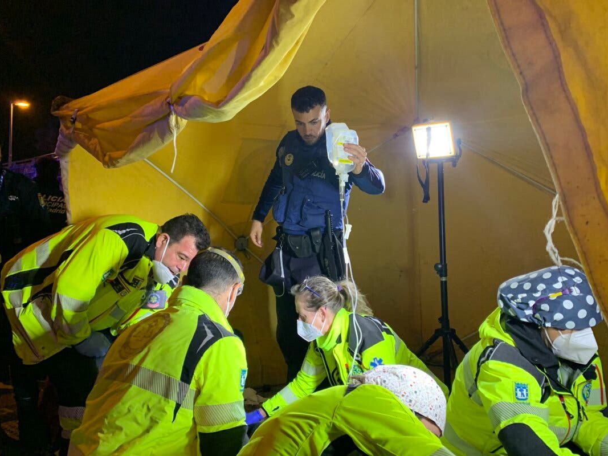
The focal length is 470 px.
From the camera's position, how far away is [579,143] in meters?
0.77

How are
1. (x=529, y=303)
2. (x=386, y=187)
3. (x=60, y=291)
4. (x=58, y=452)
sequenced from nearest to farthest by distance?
(x=529, y=303) → (x=60, y=291) → (x=58, y=452) → (x=386, y=187)

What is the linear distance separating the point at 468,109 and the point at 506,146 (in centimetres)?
38

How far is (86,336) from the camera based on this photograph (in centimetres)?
233

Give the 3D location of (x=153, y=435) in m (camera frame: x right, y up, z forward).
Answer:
(-0.43, -0.60, 1.35)

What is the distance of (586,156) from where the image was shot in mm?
762

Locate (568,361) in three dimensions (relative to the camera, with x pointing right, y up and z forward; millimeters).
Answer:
(957, -483, 1696)

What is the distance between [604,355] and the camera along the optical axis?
2.81 m

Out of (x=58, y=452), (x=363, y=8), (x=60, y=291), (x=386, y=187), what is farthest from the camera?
(x=386, y=187)

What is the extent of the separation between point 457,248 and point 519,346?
1.94m

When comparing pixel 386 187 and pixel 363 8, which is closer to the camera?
pixel 363 8

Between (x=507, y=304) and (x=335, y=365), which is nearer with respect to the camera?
(x=507, y=304)

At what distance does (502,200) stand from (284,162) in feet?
5.17

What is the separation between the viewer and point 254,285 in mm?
3704

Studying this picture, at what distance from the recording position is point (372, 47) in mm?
3323

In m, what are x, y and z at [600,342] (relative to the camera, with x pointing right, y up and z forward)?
(1.78, -0.68, 2.81)

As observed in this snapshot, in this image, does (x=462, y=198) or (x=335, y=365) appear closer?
(x=335, y=365)

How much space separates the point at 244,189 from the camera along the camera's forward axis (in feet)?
12.0

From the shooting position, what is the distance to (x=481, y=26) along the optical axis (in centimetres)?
311

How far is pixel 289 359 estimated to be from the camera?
297cm

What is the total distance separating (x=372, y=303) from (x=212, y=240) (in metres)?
1.39

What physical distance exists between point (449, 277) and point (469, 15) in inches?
72.2

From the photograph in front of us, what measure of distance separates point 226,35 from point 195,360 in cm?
112
